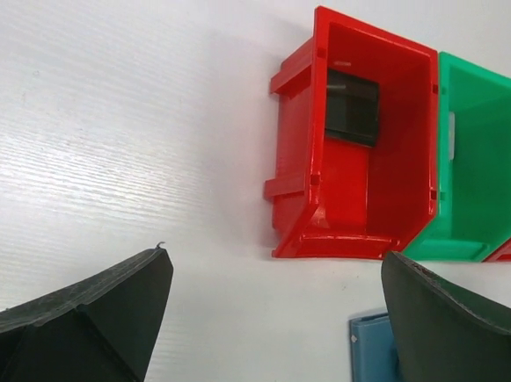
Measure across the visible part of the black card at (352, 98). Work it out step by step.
Physical size ≈ 5.9 cm
Endpoints: (351, 141), (354, 76)
Size in pixels = √((354 − 351)² + (141 − 76)²) = 65 px
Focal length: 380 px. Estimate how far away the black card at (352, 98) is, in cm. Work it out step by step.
Distance from the camera = focal length × physical size / size in pixels = 380 × 5.9 / 65 = 34.5 cm
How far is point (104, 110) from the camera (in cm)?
26.8
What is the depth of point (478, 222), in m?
0.398
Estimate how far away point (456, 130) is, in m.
0.428
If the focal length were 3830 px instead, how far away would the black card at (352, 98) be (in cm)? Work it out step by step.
Distance from the camera = focal length × physical size / size in pixels = 3830 × 5.9 / 65 = 347.6 cm
